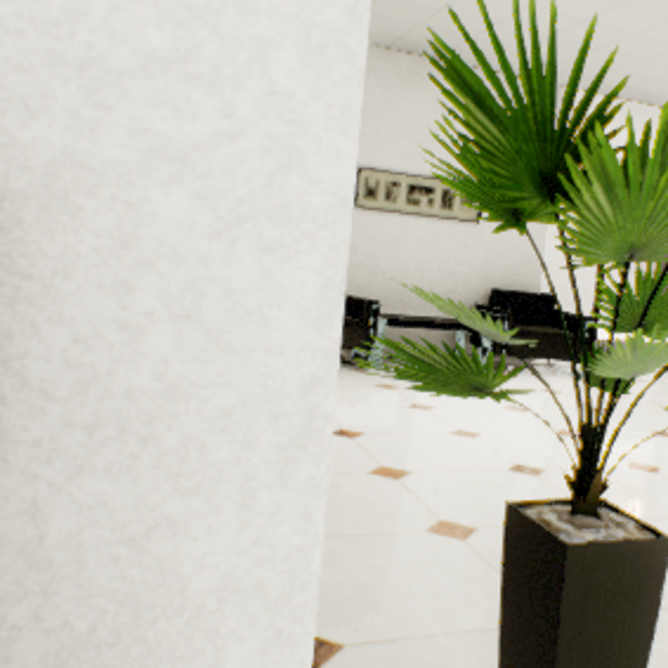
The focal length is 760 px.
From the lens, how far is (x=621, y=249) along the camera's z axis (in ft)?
3.65

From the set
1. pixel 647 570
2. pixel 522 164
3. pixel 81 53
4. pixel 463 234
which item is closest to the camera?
pixel 81 53

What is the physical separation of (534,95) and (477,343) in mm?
6579

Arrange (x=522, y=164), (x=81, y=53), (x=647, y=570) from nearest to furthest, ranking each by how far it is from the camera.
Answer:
(x=81, y=53), (x=522, y=164), (x=647, y=570)

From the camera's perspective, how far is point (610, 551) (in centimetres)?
132

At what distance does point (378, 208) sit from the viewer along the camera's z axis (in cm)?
743

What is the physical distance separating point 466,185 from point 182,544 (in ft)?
3.38

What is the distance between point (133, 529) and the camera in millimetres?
825

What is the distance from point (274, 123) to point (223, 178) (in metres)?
0.08

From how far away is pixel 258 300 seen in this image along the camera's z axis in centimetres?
83

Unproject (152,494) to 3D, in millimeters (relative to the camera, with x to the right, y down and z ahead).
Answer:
(-182, 167, 825)

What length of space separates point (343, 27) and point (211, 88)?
16 centimetres

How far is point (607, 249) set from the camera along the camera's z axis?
1.13 meters

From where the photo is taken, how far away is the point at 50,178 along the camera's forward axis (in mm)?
763

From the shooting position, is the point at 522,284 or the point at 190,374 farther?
the point at 522,284

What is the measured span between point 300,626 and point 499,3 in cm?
565

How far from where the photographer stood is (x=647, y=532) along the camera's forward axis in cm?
140

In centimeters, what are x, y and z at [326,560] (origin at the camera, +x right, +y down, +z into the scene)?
(0, 76, 256)

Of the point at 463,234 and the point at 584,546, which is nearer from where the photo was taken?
the point at 584,546

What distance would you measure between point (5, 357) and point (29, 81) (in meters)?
0.26

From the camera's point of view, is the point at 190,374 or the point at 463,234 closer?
the point at 190,374

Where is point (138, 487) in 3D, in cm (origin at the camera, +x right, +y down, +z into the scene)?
(-19, 16, 82)

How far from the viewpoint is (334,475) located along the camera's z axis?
11.5ft
